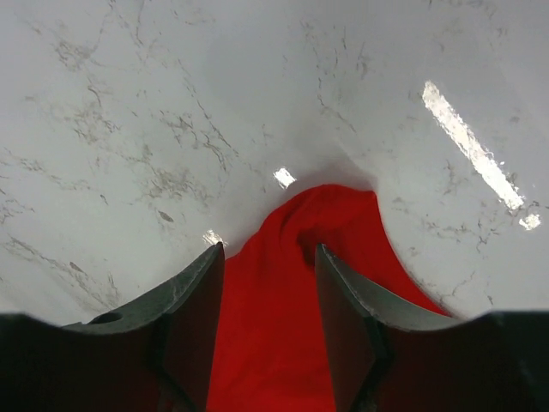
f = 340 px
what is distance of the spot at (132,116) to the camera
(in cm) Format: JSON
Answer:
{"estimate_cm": 22.0}
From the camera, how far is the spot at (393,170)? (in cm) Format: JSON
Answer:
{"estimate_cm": 18.5}
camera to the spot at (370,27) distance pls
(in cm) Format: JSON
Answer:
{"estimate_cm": 15.9}
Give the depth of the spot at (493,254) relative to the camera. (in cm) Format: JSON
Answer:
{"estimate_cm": 18.8}
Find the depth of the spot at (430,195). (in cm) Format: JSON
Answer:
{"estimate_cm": 18.5}
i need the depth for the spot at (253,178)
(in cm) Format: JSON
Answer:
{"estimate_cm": 21.3}
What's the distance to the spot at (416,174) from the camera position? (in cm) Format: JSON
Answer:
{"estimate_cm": 18.2}
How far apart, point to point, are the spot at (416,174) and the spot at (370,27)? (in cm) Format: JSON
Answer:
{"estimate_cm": 7.9}
